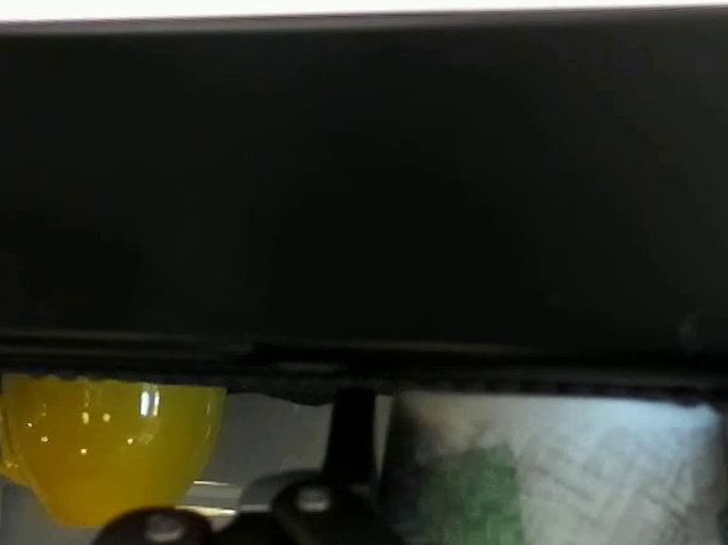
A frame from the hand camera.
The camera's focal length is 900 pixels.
Give a pixel on a yellow cup, and its distance along the optical axis in cm. (112,441), 39 centimetres
